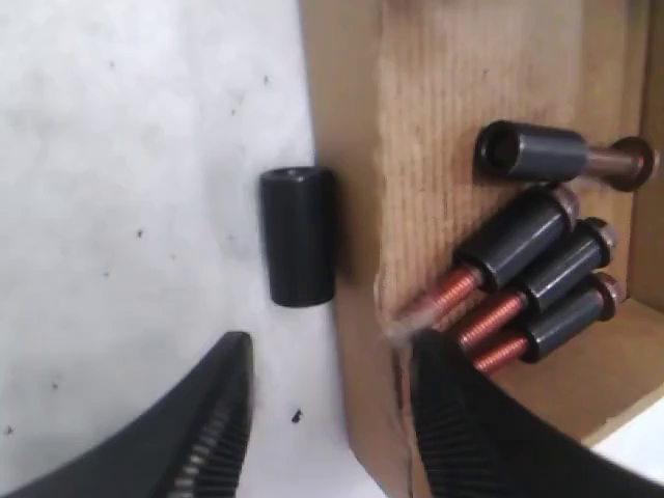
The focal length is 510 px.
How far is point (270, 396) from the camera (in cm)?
15.2
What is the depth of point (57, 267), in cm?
11.4
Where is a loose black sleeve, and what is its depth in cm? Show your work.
Pixel: (298, 236)
Edges: (296, 167), (305, 306)
Size in the image = √((305 − 296)² + (306 − 167)²) = 139 px
True size ≈ 3.7 cm
Distance from the camera = focal length × true size ÷ size in the image = 510 × 3.7 ÷ 139 = 13.6 cm
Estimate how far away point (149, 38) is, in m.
0.113
